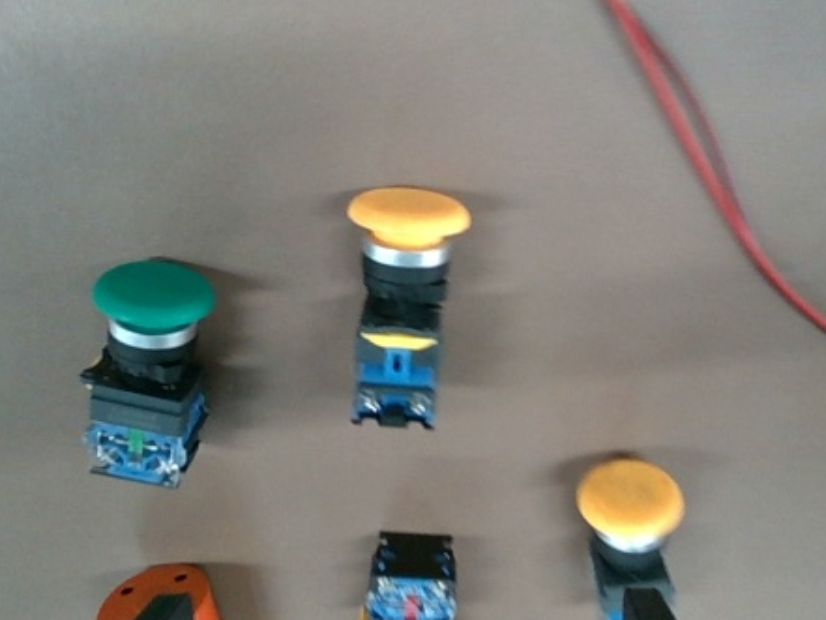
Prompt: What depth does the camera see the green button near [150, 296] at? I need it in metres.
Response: Approximately 0.241 metres

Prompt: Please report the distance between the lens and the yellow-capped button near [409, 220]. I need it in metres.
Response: Approximately 0.227 metres

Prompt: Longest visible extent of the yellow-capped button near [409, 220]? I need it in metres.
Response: Approximately 0.038 metres

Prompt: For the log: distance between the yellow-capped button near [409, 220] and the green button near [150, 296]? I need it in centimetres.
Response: Approximately 9.2 centimetres

